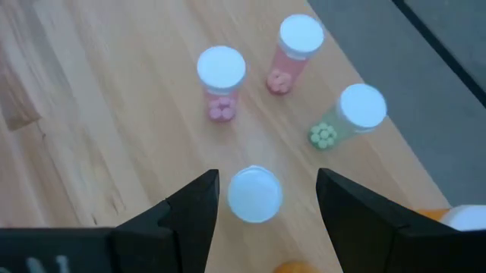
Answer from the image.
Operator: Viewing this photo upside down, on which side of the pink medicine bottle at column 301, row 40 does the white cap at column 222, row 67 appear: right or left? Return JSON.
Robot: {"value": "right"}
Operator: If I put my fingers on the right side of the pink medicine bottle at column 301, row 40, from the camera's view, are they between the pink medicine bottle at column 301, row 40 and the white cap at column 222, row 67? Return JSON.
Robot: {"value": "no"}
